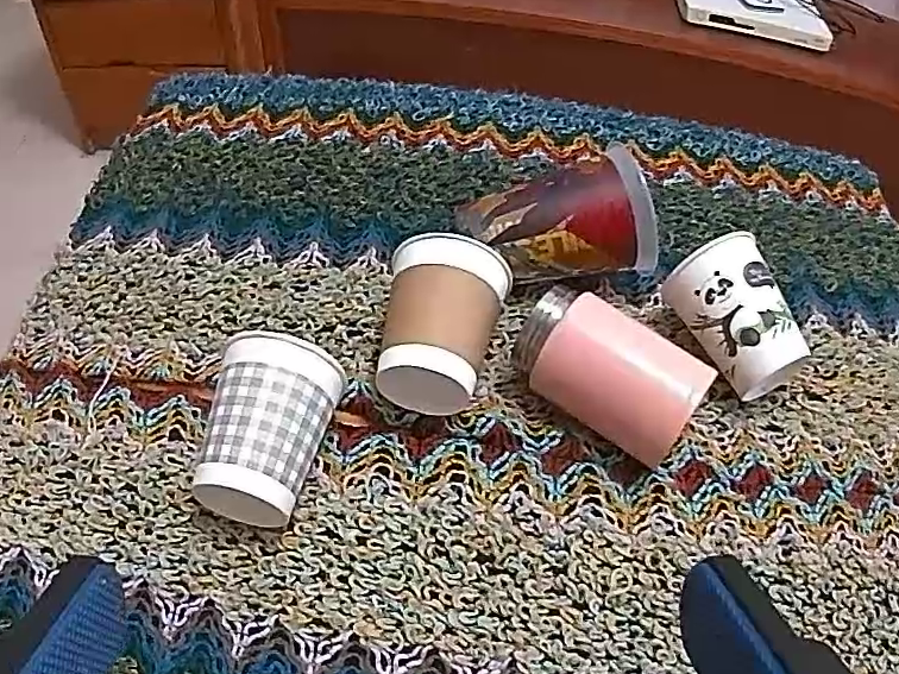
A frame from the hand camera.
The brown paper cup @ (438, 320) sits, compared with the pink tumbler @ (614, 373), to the left in the photo.
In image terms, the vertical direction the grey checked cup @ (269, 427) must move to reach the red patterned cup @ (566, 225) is up.
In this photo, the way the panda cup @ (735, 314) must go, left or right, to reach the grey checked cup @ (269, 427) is left.
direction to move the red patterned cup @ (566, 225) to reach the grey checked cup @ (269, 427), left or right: left
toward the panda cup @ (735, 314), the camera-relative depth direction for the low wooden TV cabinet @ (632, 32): closer
